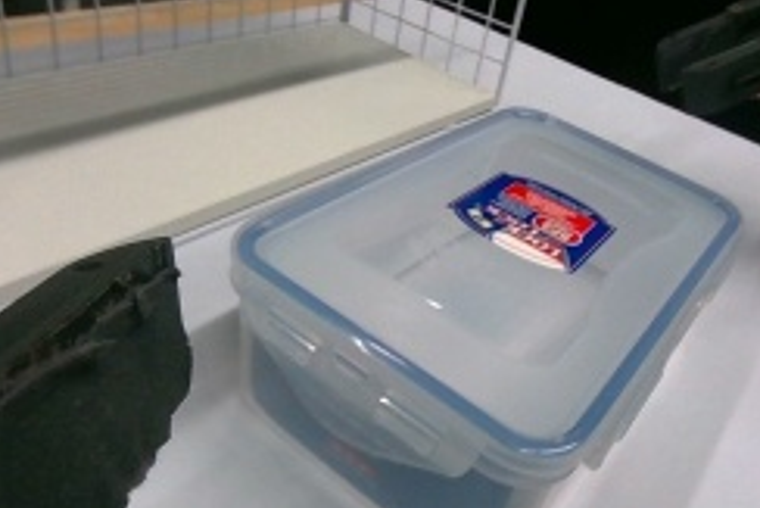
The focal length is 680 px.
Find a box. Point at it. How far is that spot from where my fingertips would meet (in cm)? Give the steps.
Where the fingertips would meet: at (509, 288), depth ≈ 11.4 cm
Box: at (478, 285), depth ≈ 21.1 cm
Forward = object depth - fingertip depth = 21.1 - 11.4 = 9.7 cm
Right of the fingertips ≈ -0.1 cm
Down from the fingertips ≈ 0.5 cm
Straight-line distance = sqrt(forward^2 + right^2 + down^2) = sqrt(9.7^2 + (-0.1)^2 + 0.5^2) = 9.7 cm
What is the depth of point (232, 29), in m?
0.483
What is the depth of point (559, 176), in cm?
28.5
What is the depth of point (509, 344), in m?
0.193
